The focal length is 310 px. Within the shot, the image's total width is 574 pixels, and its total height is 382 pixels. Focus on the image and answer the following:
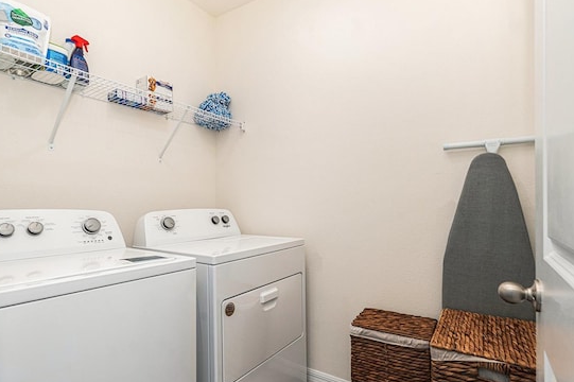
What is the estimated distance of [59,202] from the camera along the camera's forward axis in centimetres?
150

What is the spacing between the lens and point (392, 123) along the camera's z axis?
67.4 inches

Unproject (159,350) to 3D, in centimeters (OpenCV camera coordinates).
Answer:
(-44, 55, 104)

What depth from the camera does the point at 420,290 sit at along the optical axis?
5.24 ft

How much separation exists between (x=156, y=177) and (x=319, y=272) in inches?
46.2

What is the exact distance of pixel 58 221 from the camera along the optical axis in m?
1.28

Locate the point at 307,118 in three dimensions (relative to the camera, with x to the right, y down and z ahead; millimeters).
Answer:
(122, -448, 1981)

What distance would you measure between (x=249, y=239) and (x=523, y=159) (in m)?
1.40

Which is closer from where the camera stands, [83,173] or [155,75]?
[83,173]

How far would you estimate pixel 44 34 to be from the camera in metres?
1.27

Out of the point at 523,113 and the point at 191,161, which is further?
the point at 191,161

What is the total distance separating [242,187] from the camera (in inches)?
88.3

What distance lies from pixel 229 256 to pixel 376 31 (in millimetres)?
1443

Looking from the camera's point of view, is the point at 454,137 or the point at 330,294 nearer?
the point at 454,137

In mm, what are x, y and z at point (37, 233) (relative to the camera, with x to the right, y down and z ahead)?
(-983, 170, 1195)

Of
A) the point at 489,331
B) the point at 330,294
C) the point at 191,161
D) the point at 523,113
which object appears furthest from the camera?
the point at 191,161

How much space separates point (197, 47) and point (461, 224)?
80.3 inches

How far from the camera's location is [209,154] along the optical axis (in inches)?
92.0

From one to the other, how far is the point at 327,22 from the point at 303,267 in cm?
147

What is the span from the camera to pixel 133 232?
1.80m

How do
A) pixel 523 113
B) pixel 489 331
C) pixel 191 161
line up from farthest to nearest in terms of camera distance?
pixel 191 161 → pixel 523 113 → pixel 489 331

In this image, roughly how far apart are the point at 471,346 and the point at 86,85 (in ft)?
6.42

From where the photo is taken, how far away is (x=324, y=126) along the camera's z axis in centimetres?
192
